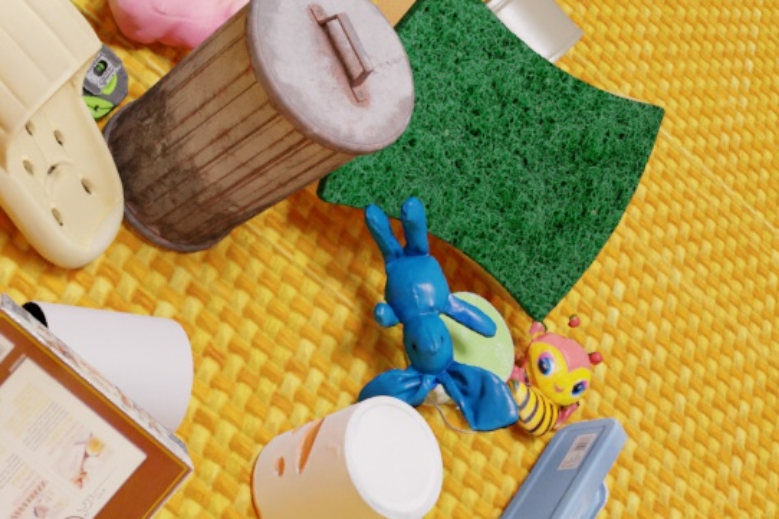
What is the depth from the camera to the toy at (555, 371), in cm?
106.2
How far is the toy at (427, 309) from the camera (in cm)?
95.7
